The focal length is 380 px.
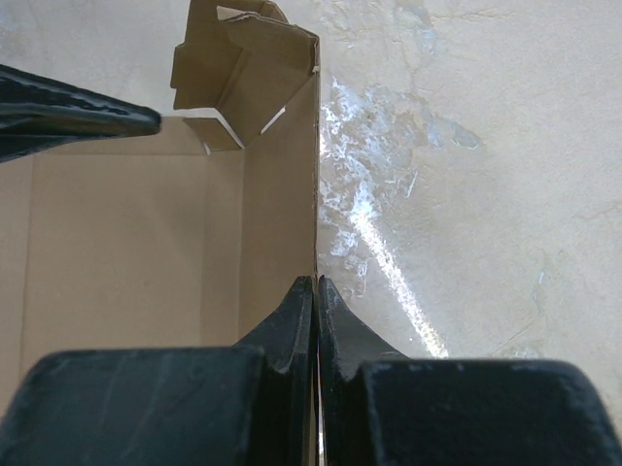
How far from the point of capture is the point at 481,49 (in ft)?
0.921

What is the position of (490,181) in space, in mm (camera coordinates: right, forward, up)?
(125, 277, 42)

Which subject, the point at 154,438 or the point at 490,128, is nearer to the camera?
the point at 154,438

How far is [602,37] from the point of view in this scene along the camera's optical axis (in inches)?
10.98

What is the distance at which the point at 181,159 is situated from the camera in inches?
11.03

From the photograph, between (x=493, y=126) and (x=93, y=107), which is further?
(x=493, y=126)

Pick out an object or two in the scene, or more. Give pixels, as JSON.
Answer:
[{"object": "thin wall", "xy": [283, 193]}]

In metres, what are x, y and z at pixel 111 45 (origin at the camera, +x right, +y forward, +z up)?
(-0.159, 0.289, 0.148)

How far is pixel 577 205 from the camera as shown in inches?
10.79

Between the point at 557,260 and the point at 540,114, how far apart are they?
10.8 centimetres

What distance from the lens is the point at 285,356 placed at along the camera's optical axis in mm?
73

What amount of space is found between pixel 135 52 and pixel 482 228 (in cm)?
29.1

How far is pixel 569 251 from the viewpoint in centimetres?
27.3

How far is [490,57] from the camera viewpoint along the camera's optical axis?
0.920 ft

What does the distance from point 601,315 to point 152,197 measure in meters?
0.335

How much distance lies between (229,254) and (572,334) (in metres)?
0.253

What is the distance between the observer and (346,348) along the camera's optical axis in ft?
0.259

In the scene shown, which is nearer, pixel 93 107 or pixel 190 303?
pixel 93 107
